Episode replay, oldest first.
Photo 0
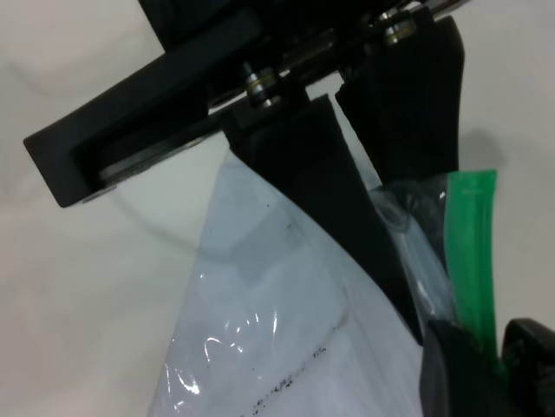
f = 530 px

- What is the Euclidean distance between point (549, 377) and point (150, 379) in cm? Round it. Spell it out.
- twenty-three centimetres
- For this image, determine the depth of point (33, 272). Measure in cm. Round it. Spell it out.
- thirty-three centimetres
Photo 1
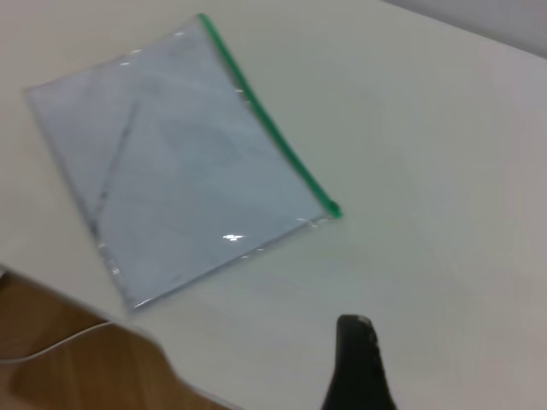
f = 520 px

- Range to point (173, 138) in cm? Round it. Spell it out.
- fifty-eight centimetres
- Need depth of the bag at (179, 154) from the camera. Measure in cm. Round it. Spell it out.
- fifty-seven centimetres
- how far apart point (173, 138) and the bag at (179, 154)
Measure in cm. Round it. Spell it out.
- two centimetres
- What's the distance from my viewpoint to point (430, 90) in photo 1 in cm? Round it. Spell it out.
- sixty-five centimetres
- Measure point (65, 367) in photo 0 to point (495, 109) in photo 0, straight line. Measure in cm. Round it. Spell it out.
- twenty-eight centimetres
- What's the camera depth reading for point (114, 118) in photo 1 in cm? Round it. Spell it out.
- fifty-nine centimetres
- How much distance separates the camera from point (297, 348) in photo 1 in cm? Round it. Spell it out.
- forty-seven centimetres
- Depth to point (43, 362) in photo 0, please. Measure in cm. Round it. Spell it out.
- thirty-one centimetres
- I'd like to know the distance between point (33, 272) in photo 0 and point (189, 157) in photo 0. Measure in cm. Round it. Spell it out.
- twelve centimetres
